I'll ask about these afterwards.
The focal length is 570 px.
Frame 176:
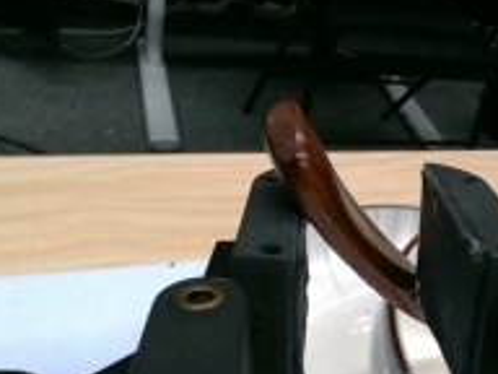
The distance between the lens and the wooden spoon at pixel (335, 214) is 10 cm.
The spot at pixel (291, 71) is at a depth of 176 cm.
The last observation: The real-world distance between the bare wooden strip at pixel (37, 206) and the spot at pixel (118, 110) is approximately 127 cm.
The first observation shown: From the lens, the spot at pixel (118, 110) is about 152 cm away.
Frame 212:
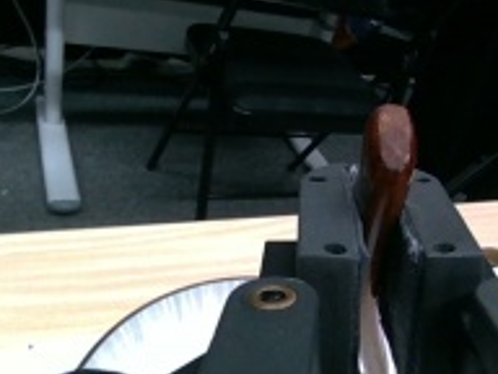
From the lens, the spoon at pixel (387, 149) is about 9 cm away.
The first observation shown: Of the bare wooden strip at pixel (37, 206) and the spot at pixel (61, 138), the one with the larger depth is the spot at pixel (61, 138).
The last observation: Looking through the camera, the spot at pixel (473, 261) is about 8 cm away.
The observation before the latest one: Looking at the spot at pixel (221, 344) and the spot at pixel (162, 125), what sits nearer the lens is the spot at pixel (221, 344).
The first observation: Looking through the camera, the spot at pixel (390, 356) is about 14 cm away.
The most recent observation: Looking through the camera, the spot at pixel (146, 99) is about 192 cm away.
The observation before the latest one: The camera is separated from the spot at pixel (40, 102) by 150 cm.
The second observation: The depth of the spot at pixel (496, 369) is 6 cm.
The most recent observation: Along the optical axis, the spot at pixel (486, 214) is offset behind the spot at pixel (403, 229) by 40 cm.
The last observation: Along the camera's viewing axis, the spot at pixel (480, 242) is 45 cm out.
